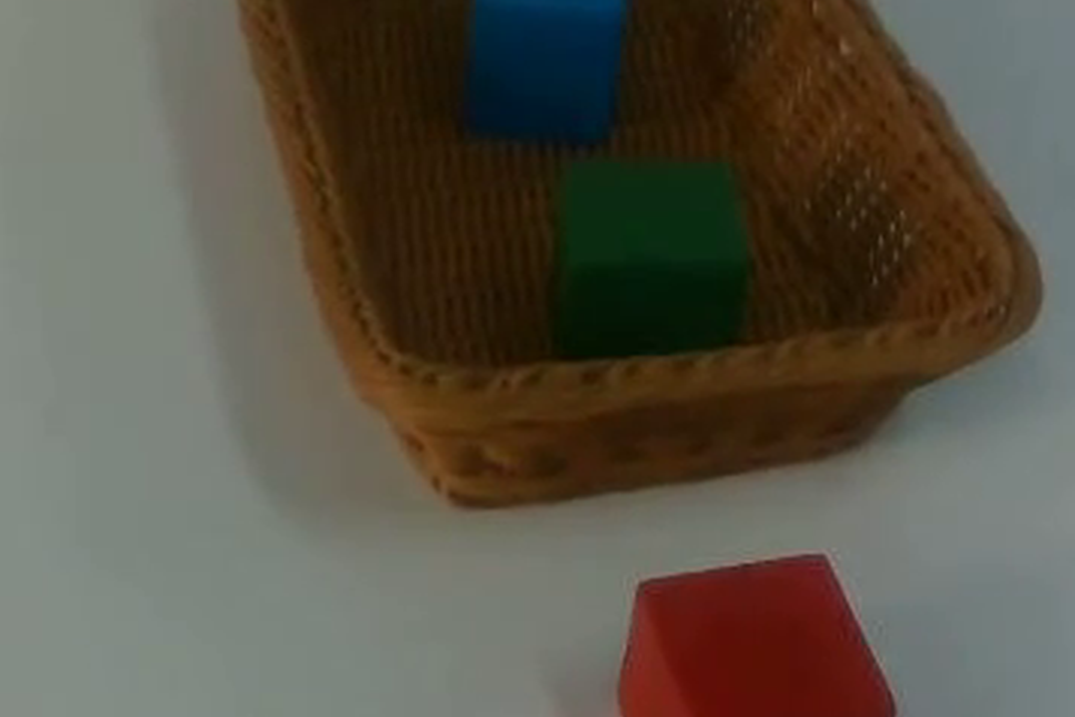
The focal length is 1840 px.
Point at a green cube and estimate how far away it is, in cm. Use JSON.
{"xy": [654, 260], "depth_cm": 51.0}
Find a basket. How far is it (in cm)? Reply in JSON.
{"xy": [895, 275], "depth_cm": 55.1}
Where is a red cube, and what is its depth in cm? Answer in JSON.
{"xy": [757, 700], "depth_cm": 43.2}
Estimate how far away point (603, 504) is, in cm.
53.7
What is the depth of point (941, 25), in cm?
69.9
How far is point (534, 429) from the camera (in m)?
0.49
